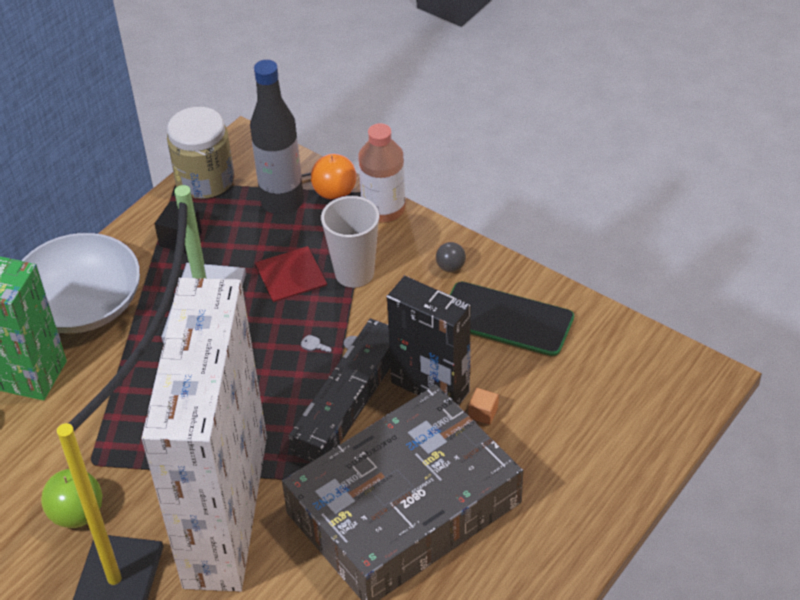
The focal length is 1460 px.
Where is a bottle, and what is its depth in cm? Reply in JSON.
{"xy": [383, 173], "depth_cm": 190.1}
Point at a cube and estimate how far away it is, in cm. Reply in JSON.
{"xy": [483, 406], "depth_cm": 172.0}
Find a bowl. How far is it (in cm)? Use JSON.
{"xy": [86, 279], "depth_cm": 191.0}
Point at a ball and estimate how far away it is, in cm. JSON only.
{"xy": [450, 257], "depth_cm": 187.6}
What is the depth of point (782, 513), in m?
2.635
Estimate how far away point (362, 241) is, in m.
1.817
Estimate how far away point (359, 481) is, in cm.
160.8
